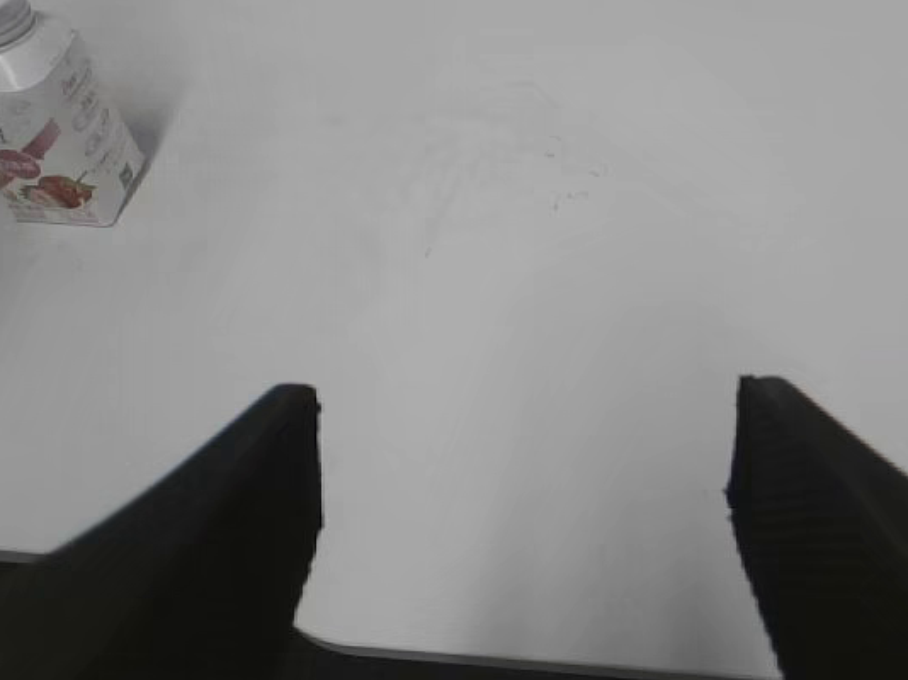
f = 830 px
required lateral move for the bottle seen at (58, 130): left
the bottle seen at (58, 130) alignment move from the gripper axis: 0.22 m to the left; 0.03 m down
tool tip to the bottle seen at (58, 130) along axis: 0.29 m
